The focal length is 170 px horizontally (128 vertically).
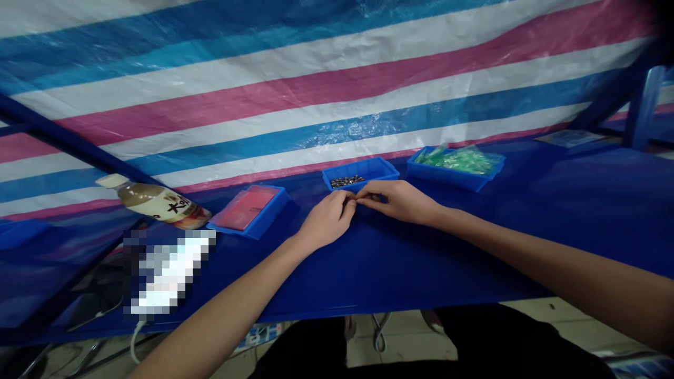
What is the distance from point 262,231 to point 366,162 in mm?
299

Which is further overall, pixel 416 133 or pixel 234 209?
pixel 416 133

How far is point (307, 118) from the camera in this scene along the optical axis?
1.382ft

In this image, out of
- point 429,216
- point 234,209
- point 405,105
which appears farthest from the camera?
point 405,105

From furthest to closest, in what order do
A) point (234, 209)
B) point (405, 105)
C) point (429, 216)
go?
1. point (405, 105)
2. point (234, 209)
3. point (429, 216)

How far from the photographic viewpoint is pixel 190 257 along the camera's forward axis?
32.3 centimetres

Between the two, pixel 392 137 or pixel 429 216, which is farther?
pixel 392 137

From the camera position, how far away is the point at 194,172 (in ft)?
1.59

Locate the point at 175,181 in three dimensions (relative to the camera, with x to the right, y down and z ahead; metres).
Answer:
(-0.485, -0.035, 0.500)

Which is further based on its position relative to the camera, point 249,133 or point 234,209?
point 249,133

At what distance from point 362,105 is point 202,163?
477 mm

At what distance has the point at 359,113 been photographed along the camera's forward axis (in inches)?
16.63

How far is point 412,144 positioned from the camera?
1.492 feet

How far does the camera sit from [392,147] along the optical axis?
0.46 metres

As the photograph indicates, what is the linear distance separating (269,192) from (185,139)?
0.28 m

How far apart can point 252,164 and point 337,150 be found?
0.26 m

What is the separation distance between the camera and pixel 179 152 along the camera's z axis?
17.07 inches

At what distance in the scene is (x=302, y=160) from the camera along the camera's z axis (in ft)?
1.55

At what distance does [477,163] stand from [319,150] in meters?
0.35

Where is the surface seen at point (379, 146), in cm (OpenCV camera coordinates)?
(11.7, -16.1, 45.3)

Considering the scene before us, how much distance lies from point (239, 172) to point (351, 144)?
35.4 centimetres

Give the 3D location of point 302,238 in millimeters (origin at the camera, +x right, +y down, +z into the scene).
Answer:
(-50, 94, 246)

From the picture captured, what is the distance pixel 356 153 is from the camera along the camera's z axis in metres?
0.47
